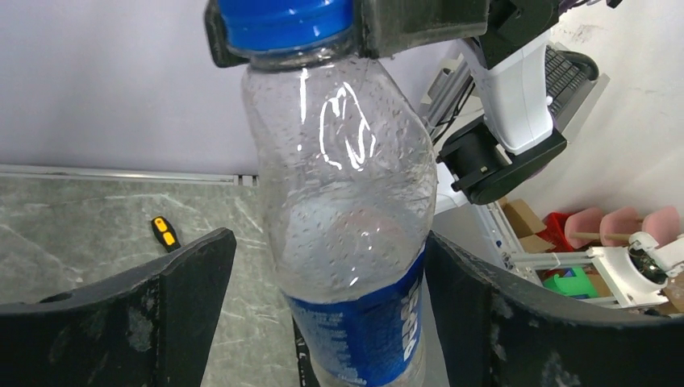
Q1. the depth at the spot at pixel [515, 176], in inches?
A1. 16.8 inches

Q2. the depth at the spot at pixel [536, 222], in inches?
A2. 57.3 inches

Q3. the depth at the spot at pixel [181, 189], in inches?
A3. 26.4 inches

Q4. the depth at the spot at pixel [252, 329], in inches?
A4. 21.7 inches

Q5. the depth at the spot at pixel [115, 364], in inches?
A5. 2.9 inches

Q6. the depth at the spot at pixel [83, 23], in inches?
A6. 18.7 inches

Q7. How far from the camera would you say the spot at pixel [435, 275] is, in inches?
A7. 5.0 inches

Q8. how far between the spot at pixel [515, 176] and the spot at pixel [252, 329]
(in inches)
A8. 17.5 inches

